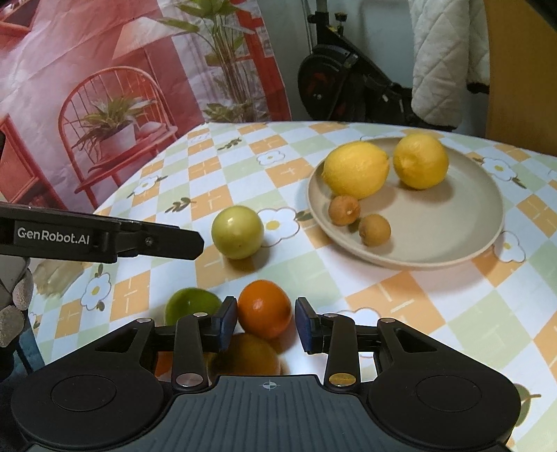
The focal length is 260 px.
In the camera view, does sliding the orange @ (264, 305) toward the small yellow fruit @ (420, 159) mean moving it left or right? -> Right
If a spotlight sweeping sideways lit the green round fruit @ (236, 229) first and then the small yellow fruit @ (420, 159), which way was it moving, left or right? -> Right
